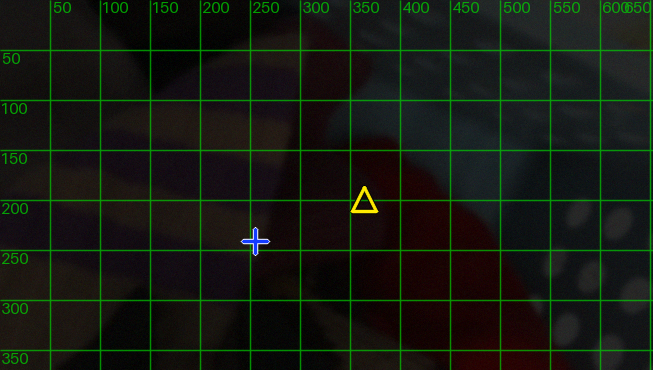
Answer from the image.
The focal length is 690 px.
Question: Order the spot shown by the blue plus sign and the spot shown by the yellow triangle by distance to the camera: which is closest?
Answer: the spot shown by the blue plus sign

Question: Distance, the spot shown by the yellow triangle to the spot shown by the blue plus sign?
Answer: 3.6 centimetres

